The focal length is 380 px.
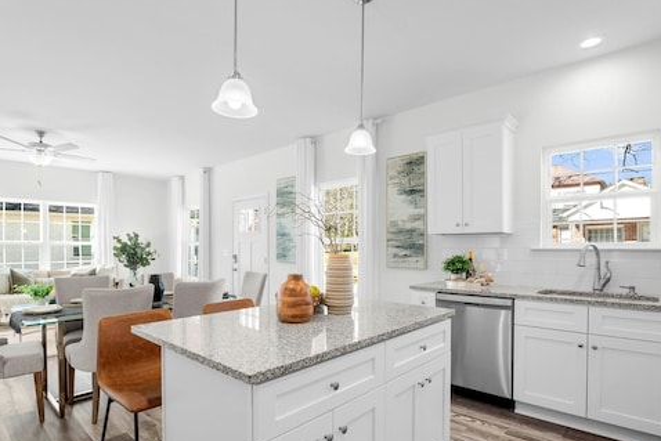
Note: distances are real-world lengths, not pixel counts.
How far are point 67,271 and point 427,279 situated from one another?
20.2ft

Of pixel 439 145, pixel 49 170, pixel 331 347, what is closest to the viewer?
pixel 331 347

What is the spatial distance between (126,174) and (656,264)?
8.22 metres

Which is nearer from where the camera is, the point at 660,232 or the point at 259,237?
the point at 660,232

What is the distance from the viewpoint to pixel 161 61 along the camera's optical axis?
10.3 feet

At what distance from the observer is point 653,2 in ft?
8.29

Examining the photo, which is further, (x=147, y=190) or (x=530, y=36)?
(x=147, y=190)

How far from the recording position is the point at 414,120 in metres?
4.21

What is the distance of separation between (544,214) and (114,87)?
4.04m

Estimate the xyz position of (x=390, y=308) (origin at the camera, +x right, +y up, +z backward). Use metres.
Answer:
(0.33, -0.50, -2.13)

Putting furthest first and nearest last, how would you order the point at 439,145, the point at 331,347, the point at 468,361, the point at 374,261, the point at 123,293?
the point at 374,261
the point at 439,145
the point at 468,361
the point at 123,293
the point at 331,347

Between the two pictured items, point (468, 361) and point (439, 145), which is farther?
point (439, 145)

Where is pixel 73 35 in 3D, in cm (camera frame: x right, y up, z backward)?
(-183, 131, -271)

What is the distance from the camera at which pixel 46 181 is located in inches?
267

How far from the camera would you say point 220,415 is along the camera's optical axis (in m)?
1.17

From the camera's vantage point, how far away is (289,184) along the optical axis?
5675mm

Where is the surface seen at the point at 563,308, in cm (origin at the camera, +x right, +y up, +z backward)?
(157, -61, -264)

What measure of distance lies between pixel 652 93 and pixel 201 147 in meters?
5.09

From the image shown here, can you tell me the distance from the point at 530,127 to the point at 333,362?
3004mm

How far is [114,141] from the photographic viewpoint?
5355mm

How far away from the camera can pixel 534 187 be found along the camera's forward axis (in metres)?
3.38

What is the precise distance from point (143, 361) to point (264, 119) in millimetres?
3304

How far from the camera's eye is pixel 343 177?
195 inches
